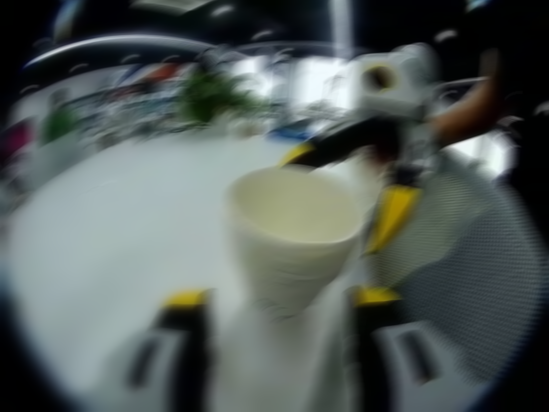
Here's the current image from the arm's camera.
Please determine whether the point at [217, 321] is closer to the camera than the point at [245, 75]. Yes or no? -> yes
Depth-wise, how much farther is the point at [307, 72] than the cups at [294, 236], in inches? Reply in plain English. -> Estimated 157.4in.
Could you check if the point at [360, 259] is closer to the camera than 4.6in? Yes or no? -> no
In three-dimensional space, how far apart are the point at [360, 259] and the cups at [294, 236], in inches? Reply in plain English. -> approx 5.1in
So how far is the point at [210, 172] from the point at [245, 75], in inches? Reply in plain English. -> Roughly 21.3in in a straight line.
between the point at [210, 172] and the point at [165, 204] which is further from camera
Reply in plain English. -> The point at [210, 172] is further away.
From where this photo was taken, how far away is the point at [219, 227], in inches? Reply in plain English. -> Roughly 9.2in.
